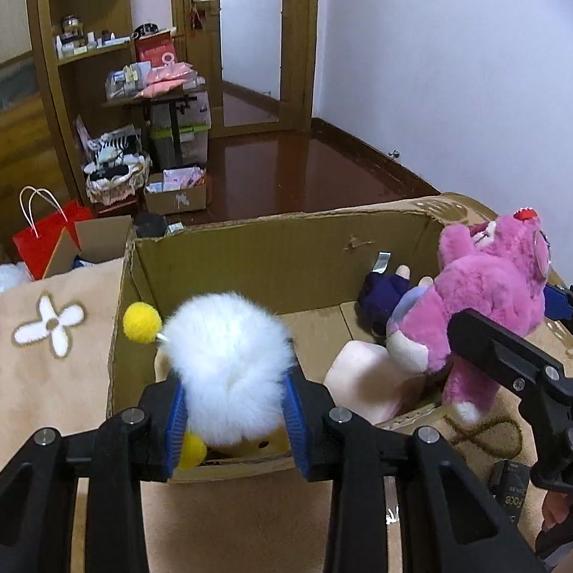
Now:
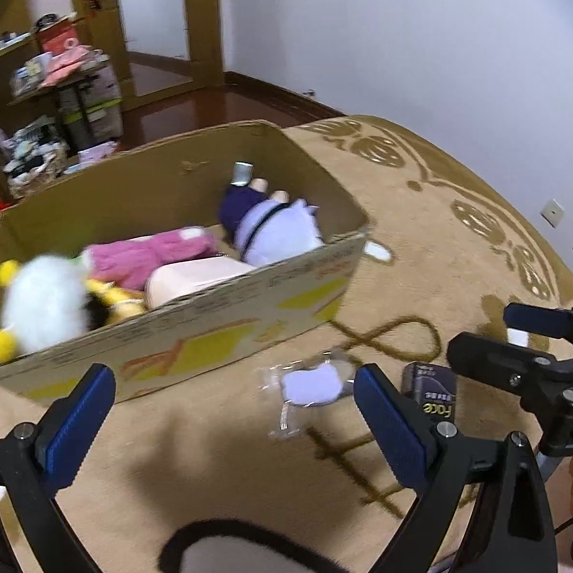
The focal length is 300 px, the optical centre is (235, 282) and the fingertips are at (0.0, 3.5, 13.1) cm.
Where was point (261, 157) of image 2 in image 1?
[413, 247]
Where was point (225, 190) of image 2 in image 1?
[366, 275]
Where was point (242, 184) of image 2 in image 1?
[382, 271]
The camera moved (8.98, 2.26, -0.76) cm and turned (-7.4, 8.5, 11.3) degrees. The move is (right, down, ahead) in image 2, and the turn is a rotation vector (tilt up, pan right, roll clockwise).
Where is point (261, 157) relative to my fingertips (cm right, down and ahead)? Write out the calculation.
In image 1: (413, 247)
Lens distortion: too large to triangulate
Estimated depth ≈ 25.0 cm
Right of the camera ≈ 2.3 cm
Down from the camera ≈ -11.2 cm
From the fingertips = (right, down, depth) − fingertips = (2.3, -11.2, 25.0) − (0.0, 3.5, 13.1) = (2.3, -14.7, 11.9) cm
Between the fingers? no
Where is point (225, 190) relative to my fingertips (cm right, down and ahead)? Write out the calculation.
In image 1: (366, 275)
Lens distortion: too large to triangulate
Estimated depth ≈ 26.5 cm
Right of the camera ≈ -0.9 cm
Down from the camera ≈ -8.5 cm
From the fingertips = (right, down, depth) − fingertips = (-0.9, -8.5, 26.5) − (0.0, 3.5, 13.1) = (-0.9, -12.0, 13.4) cm
Between the fingers? no
